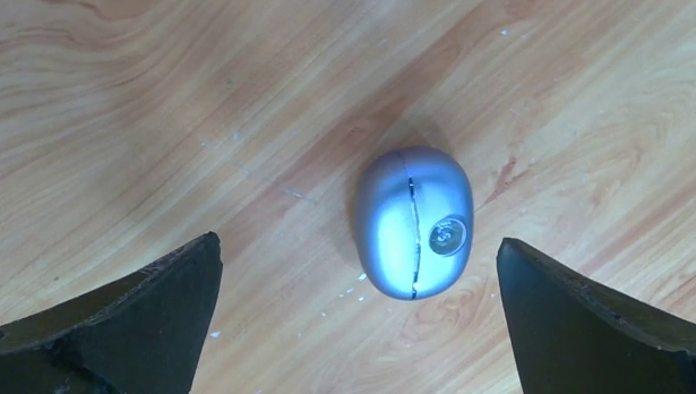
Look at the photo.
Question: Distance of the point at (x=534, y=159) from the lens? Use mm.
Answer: ~215 millimetres

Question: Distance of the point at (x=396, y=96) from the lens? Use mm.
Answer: ~190 millimetres

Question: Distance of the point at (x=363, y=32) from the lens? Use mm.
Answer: ~177 millimetres

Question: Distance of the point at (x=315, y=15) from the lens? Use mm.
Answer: ~171 millimetres

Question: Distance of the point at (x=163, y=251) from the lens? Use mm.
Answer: ~193 millimetres

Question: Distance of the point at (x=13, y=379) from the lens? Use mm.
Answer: ~62 millimetres

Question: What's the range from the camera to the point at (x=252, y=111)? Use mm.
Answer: ~180 millimetres

